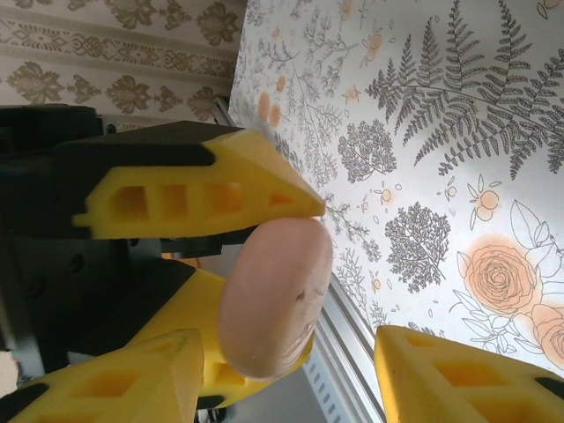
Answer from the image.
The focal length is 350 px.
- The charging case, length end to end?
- 0.043 m
